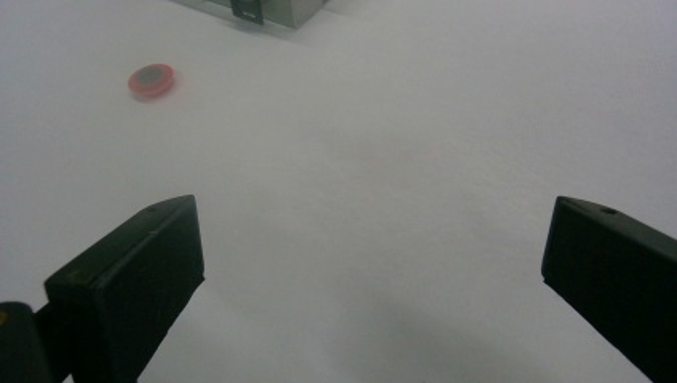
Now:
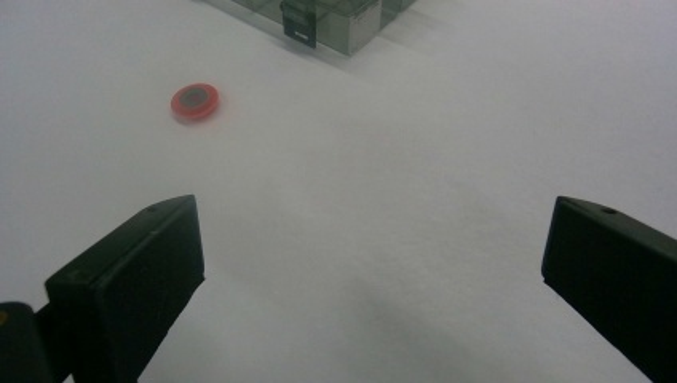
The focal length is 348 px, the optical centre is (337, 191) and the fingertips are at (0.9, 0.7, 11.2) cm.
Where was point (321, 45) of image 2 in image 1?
[268, 22]
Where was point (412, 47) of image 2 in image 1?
[356, 16]
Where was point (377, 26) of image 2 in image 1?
[320, 2]
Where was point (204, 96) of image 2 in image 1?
[160, 74]
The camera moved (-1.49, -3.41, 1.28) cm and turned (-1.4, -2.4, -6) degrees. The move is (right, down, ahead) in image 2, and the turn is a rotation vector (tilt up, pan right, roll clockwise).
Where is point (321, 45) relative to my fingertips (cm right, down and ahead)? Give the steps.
Same point in image 1: (268, 22)
Lens distortion: small
With the camera's turn undone = (268, 22) rotated by (1.4, 2.4, 6) degrees = (301, 7)
Parallax in y = 7 − 45 = -38 px
Pixels from centre = 7 − 191 = -184 px
Depth = (focal length × move down − pixels from centre × move ahead) ÷ parallax = (348 × (-3.41) − (-184) × 1.28) ÷ (-38) = (-1186.68 − (-235.52)) ÷ (-38) = -951.16 ÷ (-38) = 25.0 cm
Right of the camera = (x − centre x) × depth ÷ focal length = (321 − 337) × 25.0 ÷ 348 = -1.1 cm
Down from the camera = (y − centre y) × depth ÷ focal length = (45 − 191) × 25.0 ÷ 348 = -10.5 cm
From the fingertips = (right, down, depth) − fingertips = (-1.1, -10.5, 25.0) − (0.9, 0.7, 11.2) = (-2.0, -11.2, 13.8) cm
Between the fingers? no
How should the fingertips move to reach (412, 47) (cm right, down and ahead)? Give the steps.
Same point in image 1: (356, 16)
Lens distortion: small
With the camera's turn undone = (356, 16) rotated by (1.4, 2.4, 6) degrees = (390, 8)
Parallax in y = 8 − 47 = -39 px
Pixels from centre = 8 − 191 = -183 px
Depth = (focal length × move down − pixels from centre × move ahead) ÷ parallax = (348 × (-3.41) − (-183) × 1.28) ÷ (-39) = (-1186.68 − (-234.24)) ÷ (-39) = -952.44 ÷ (-39) = 24.4 cm
Right of the camera = (x − centre x) × depth ÷ focal length = (412 − 337) × 24.4 ÷ 348 = 5.3 cm
Down from the camera = (y − centre y) × depth ÷ focal length = (47 − 191) × 24.4 ÷ 348 = -10.1 cm
From the fingertips = (right, down, depth) − fingertips = (5.3, -10.1, 24.4) − (0.9, 0.7, 11.2) = (4.4, -10.8, 13.2) cm
Between the fingers? no
